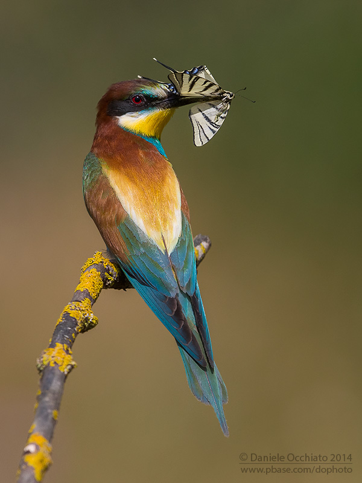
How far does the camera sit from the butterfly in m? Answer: 0.571m.
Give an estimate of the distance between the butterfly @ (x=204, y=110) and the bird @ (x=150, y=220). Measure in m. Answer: 0.092m.
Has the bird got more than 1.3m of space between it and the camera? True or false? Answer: False.
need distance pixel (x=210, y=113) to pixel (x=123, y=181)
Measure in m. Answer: 0.078m.
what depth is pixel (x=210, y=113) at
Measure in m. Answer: 0.566m.
